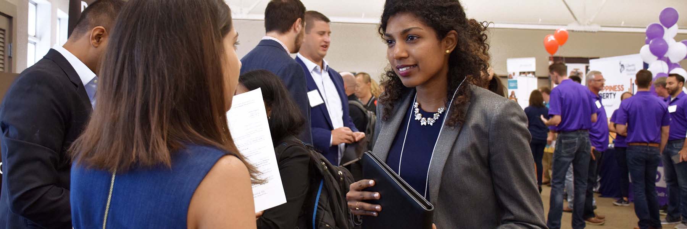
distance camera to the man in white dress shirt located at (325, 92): 4.7 m
